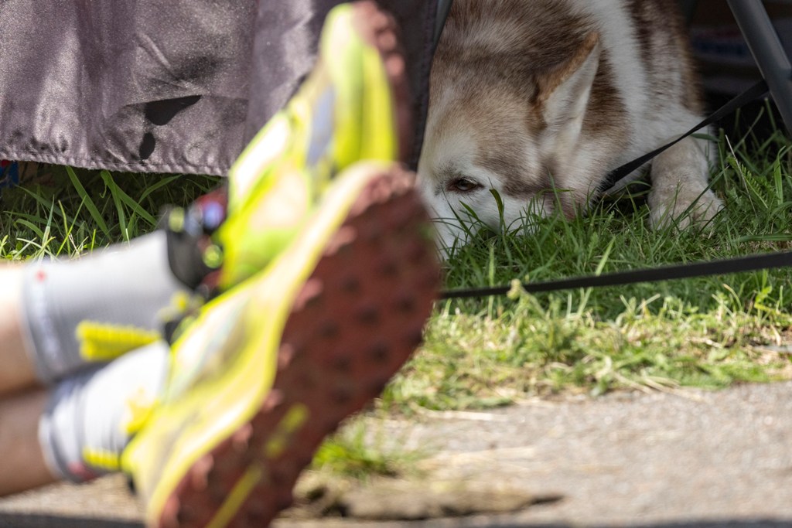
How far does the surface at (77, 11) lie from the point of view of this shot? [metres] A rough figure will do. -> 1.40 m
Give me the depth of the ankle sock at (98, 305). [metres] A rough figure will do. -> 0.98 m
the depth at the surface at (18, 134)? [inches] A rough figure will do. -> 57 in
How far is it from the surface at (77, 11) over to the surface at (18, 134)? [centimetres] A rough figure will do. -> 14 cm
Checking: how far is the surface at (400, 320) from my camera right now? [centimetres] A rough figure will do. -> 93 cm
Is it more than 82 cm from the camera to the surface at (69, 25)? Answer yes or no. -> Yes
